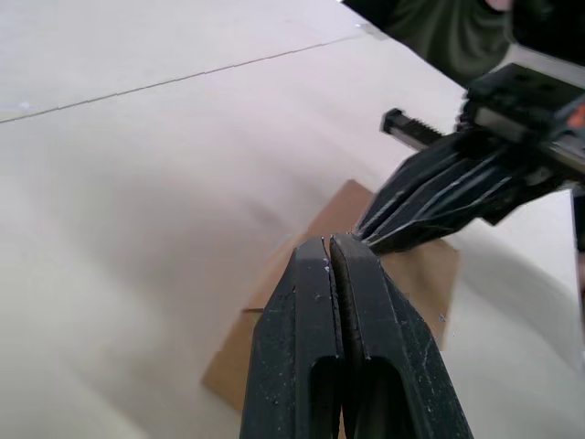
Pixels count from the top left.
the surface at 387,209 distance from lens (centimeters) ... 12.6
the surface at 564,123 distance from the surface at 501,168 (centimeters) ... 2.8
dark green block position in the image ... no dark green block visible
